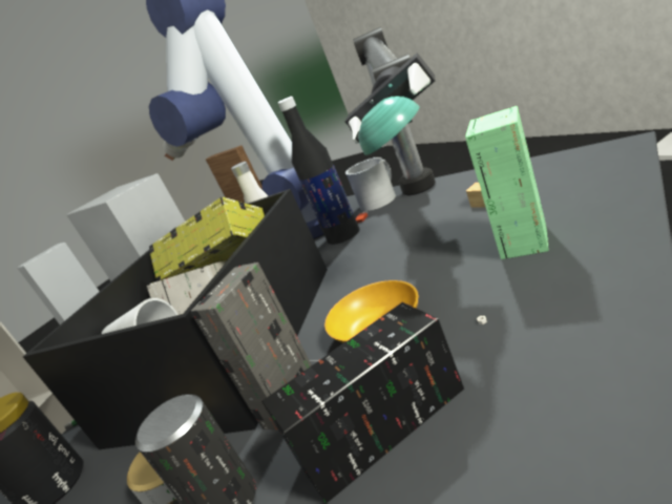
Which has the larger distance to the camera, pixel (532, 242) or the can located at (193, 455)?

Probably pixel (532, 242).

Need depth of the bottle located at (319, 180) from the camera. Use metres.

The camera is 0.925 m from the bottle located at (319, 180).

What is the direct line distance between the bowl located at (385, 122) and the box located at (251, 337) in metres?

Best guess: 0.290 m.

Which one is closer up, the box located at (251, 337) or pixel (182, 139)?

The box located at (251, 337) is in front.

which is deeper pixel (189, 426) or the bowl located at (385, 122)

It would be the bowl located at (385, 122).

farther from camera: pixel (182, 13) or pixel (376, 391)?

Pixel (182, 13) is farther.

